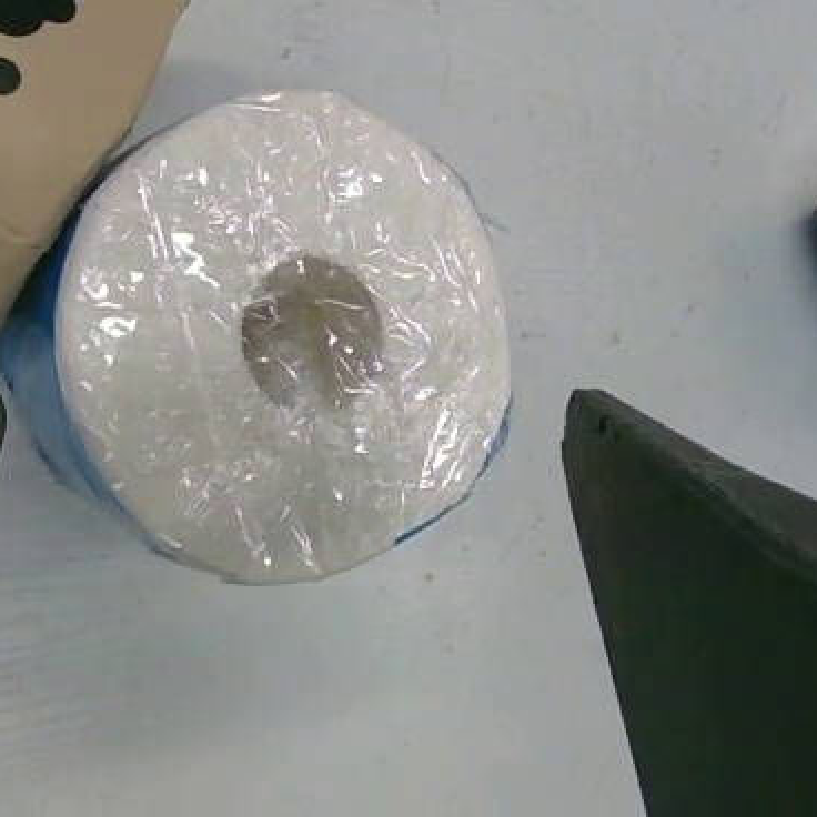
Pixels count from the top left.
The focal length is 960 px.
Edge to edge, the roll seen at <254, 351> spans 110 millimetres.
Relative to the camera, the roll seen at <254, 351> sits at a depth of 208 millimetres.
